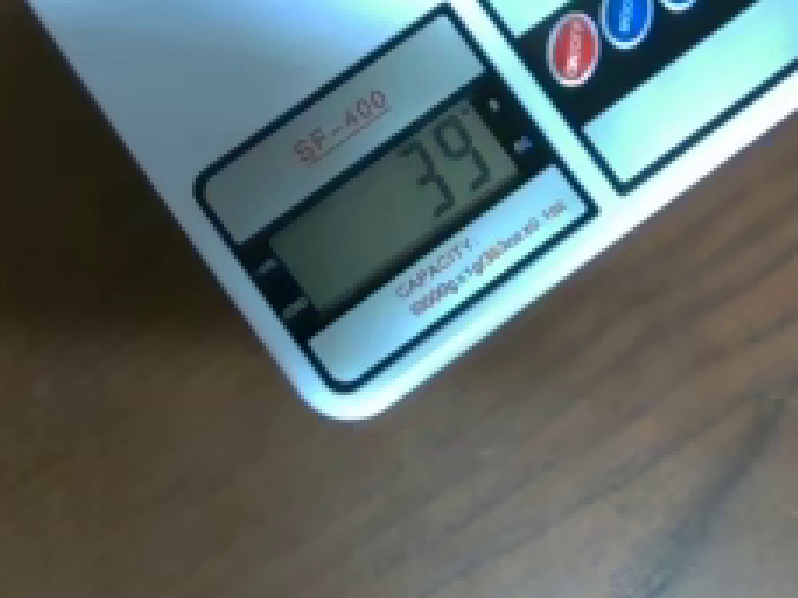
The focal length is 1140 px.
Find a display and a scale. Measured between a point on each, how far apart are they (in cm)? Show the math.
Display: pixel (411, 194), depth ≈ 24.0 cm
Scale: pixel (435, 33), depth ≈ 24.3 cm
Offset across the image ≈ 3.5 cm
Depth offset = 24.3 - 24.0 = 0.3 cm
Distance = √(offset across the image² + depth offset²) = √(3.5² + 0.3²) = 3.5 cm
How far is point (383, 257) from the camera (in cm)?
23.8
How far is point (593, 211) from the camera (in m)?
0.241
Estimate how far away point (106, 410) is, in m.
0.252
